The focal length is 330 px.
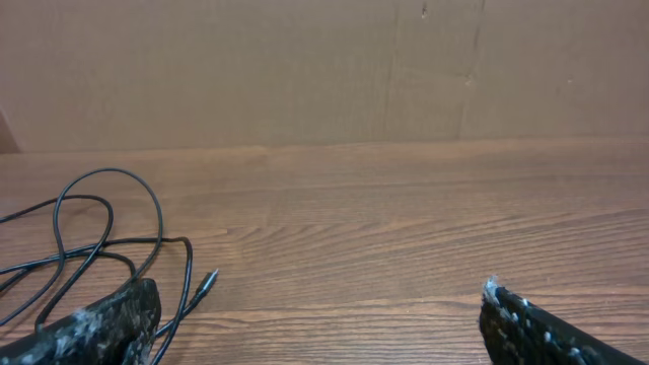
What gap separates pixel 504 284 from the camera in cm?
32.2

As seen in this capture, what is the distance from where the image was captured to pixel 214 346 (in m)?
0.268

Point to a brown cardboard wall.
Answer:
[325,70]

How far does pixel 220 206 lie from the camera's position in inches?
17.48

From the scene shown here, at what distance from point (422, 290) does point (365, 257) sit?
0.069 metres

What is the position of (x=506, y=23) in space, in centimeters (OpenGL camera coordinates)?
(30.8, 27.1, -55.4)

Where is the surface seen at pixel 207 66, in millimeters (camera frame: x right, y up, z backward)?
(-198, 196, -549)

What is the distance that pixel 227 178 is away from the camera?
0.508 metres

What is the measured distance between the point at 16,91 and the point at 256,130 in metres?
0.398

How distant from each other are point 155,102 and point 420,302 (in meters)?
0.530

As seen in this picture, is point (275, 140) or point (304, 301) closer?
point (304, 301)

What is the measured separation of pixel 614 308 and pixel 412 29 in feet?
1.518

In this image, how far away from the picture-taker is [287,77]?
0.568 metres

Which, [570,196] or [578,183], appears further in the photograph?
[578,183]

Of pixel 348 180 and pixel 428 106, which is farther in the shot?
pixel 428 106

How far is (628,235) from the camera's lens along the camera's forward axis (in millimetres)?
385

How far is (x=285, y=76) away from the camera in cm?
56.6

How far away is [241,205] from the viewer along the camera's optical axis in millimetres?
446
